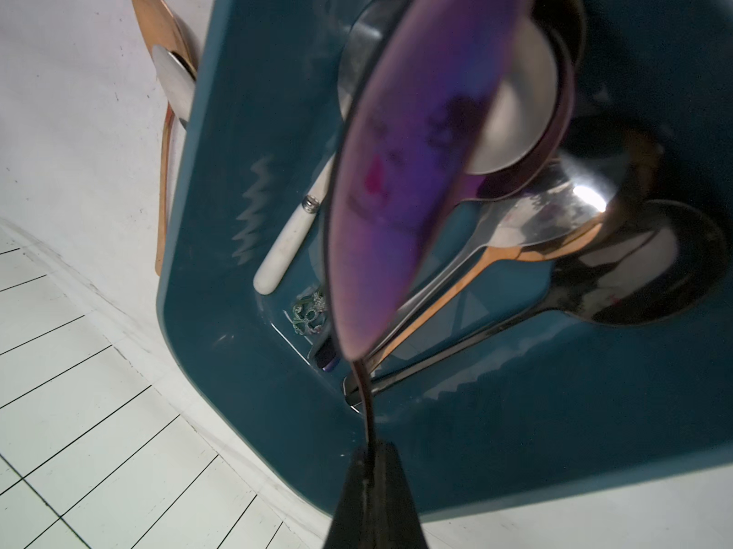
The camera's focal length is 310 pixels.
What depth would a depth sensor at the camera report for point <432, 496>?
(a) 7 cm (b) 10 cm (c) 23 cm (d) 15 cm
(d) 15 cm

Estimate depth: point <442, 389>.
(a) 17 cm (b) 37 cm (c) 80 cm
(a) 17 cm

Please estimate how far point <19, 366> lies from point <696, 116>.
(a) 59 cm (b) 127 cm
(a) 59 cm

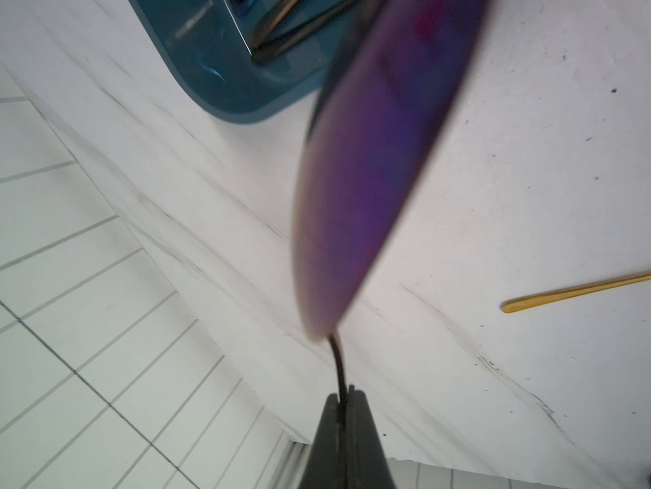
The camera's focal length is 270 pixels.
What depth would a depth sensor at the camera report for the marble table at <531, 148>?
(a) 16 cm (b) 2 cm (c) 4 cm (d) 8 cm
(a) 16 cm

Estimate depth: the gold handle at <615, 282>.
(a) 18 cm (b) 8 cm
(a) 18 cm

Please estimate how far the marble table at <531, 148> lies from the tiled wall at <44, 297>.
(a) 50 cm (b) 184 cm (c) 26 cm (d) 95 cm
(a) 50 cm

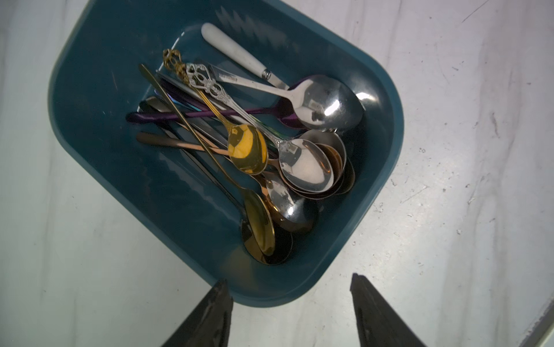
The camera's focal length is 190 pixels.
What depth would a depth sensor at the camera report for the storage box at <89, 126>?
(a) 27 cm (b) 48 cm (c) 16 cm (d) 83 cm
(c) 16 cm

Estimate depth: point <101, 320>.
(a) 34 cm (b) 20 cm
(b) 20 cm

Please estimate how far the storage box at <89, 126> lies from the gold spoon at <247, 149>.
(a) 29 cm (b) 6 cm (c) 13 cm (d) 61 cm
(c) 13 cm

